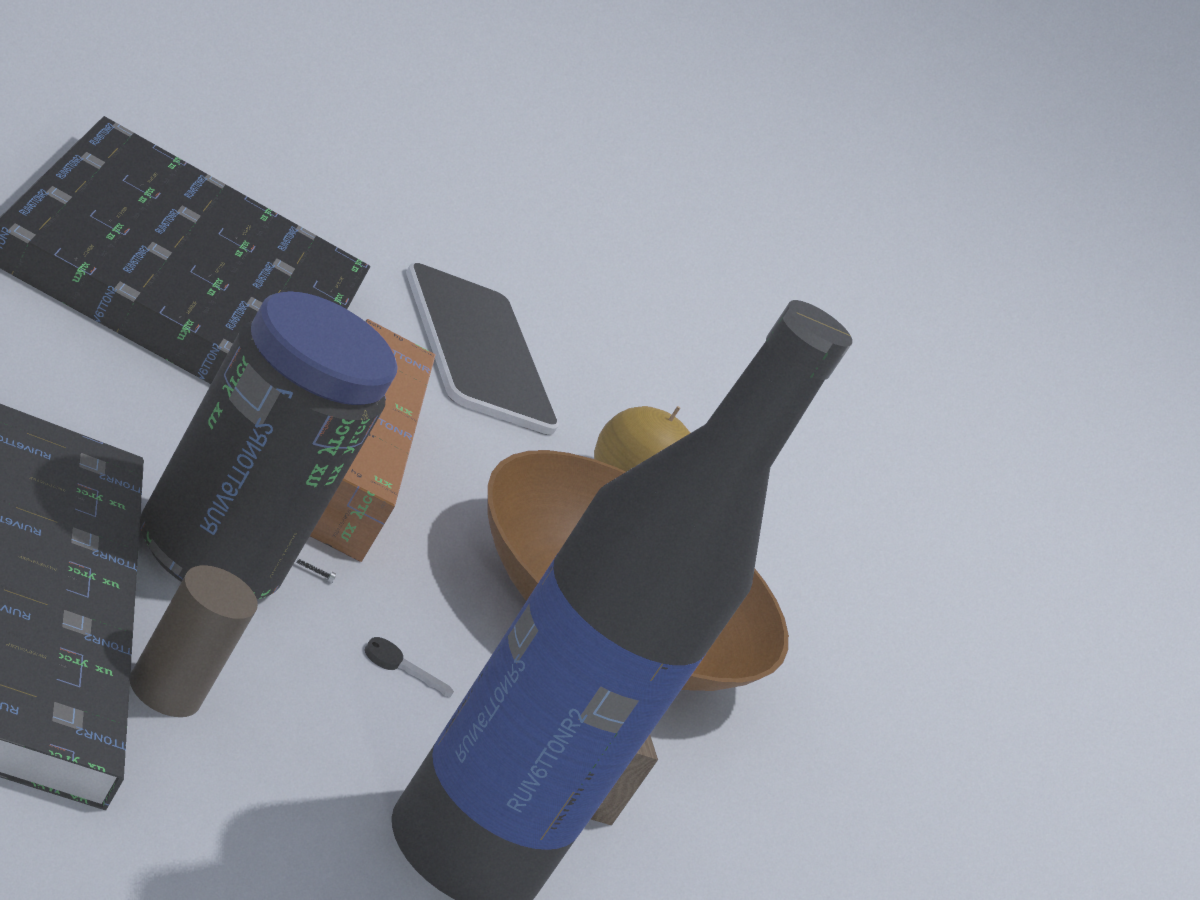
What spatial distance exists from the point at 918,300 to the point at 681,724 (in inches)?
34.82

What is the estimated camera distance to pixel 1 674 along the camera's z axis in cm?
92.3

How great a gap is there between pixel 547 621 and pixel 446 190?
0.76 meters

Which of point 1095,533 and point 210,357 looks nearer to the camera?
point 210,357

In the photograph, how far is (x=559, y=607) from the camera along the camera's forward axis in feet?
3.08

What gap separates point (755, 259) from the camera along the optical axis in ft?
6.15

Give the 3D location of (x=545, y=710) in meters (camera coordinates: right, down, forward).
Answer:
(-0.023, 0.109, 0.945)

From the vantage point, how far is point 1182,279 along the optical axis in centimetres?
258.0

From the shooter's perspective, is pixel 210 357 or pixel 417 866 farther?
pixel 210 357

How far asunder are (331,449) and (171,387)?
208mm

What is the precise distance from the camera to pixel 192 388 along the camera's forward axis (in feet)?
4.03

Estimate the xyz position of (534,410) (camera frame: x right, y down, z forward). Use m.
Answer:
(-0.041, -0.025, 1.406)

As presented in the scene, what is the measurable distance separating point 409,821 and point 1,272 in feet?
1.38

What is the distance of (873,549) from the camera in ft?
5.00

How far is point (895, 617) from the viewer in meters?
1.46

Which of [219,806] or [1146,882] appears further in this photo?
[1146,882]

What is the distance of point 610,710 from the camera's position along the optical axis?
0.94 meters
